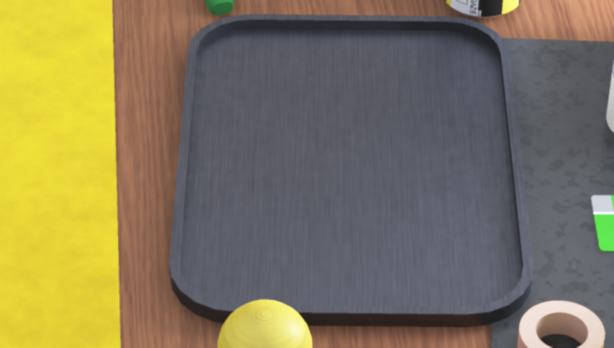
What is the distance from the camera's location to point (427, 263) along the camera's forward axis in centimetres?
128.0

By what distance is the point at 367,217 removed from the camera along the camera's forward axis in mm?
1312

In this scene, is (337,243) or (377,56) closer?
(337,243)

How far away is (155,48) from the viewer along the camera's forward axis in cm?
145.6

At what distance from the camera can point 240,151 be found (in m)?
1.362

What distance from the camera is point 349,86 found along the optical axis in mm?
1416

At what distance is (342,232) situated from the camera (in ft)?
4.270

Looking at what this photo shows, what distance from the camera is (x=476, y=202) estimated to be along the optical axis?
1.324 metres

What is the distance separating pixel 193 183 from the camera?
1336 millimetres

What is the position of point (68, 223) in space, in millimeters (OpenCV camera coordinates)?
(-263, 55, 2195)

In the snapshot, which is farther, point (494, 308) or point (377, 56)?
point (377, 56)

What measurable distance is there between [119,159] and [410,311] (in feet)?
0.817

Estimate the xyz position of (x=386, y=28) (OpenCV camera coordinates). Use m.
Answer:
(0.058, -0.107, 1.465)

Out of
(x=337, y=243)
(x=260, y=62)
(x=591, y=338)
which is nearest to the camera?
(x=591, y=338)

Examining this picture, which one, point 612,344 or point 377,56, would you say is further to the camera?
point 377,56

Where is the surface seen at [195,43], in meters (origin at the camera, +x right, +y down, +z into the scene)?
(-0.081, -0.094, 1.438)

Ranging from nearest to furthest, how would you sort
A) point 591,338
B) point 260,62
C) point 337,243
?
point 591,338, point 337,243, point 260,62

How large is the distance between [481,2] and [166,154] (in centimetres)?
27.2

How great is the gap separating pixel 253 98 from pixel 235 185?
0.302 feet

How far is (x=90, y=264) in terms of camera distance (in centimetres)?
214.6

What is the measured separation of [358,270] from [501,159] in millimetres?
148

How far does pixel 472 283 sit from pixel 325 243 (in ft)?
0.328

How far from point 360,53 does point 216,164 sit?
0.159 m
